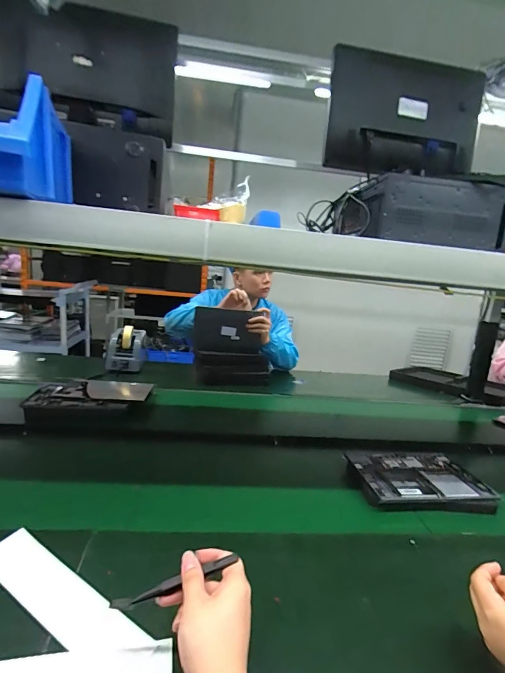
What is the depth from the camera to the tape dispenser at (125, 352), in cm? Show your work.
Opposite edges: (126, 325), (125, 373)
Physical size across the view ≈ 17.7 cm
Apparent size = √((126 − 125)² + (373 − 325)²) = 48 px
Focal length ≈ 360 px
Distance from the camera = focal length × physical size ÷ apparent size = 360 × 17.7 ÷ 48 = 132.8 cm
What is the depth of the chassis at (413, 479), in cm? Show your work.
Opposite edges: (354, 486), (493, 489)
Physical size across the view ≈ 28.7 cm
Apparent size = √((493 − 354)² + (489 − 486)²) = 139 px
Distance from the camera = focal length × physical size ÷ apparent size = 360 × 28.7 ÷ 139 = 74.3 cm
